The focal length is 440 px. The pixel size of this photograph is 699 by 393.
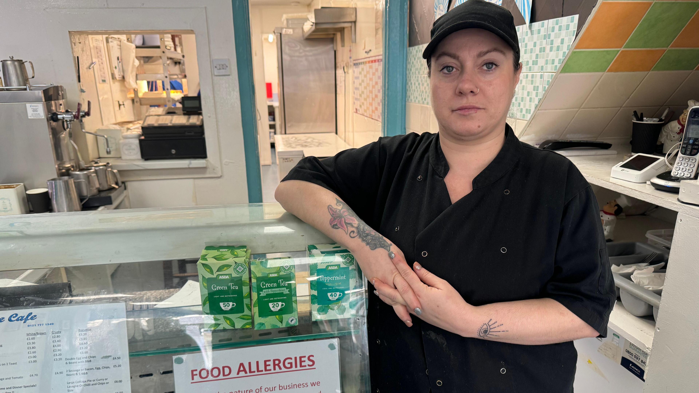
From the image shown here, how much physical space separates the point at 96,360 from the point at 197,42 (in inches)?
113

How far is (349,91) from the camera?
4840 millimetres

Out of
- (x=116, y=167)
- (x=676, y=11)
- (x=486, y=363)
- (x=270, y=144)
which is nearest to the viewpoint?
(x=486, y=363)

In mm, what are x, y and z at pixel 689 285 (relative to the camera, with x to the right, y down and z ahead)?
(947, 249, 1229)

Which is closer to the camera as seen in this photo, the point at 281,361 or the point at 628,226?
the point at 281,361

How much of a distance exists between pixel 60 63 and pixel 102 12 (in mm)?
463

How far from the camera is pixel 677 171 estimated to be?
4.46 feet

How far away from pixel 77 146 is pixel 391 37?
2.49m

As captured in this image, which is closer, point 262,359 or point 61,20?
point 262,359

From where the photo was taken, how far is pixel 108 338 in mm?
720

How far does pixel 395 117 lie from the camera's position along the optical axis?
349cm

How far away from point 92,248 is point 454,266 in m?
0.68

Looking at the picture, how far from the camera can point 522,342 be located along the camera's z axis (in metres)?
0.85

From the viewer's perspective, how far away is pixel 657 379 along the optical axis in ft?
4.43

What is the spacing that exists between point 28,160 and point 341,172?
258cm

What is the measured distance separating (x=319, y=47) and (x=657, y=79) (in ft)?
13.9

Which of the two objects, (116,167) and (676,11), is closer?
(676,11)

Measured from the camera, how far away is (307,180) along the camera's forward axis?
1.04 metres

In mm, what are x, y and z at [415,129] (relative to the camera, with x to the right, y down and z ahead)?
(489, -501, 3277)

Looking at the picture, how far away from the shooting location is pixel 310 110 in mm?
5688

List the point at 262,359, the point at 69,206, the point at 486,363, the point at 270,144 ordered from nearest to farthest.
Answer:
1. the point at 262,359
2. the point at 486,363
3. the point at 69,206
4. the point at 270,144

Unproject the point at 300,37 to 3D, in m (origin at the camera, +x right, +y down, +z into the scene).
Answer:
(-0.60, -1.94, 5.38)

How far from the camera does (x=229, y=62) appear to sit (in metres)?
3.22
